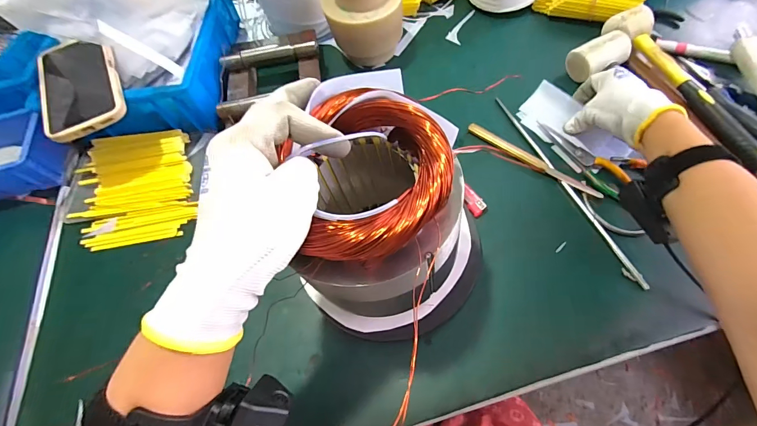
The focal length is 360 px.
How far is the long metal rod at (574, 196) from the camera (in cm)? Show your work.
Edges: (501, 101), (643, 290)
Actual span ≈ 28.9 cm
Span in the image = √((643 - 501)² + (290 - 101)²) = 236 px
Depth = focal length · actual span / span in the image = 360 · 28.9 / 236 = 44.1 cm
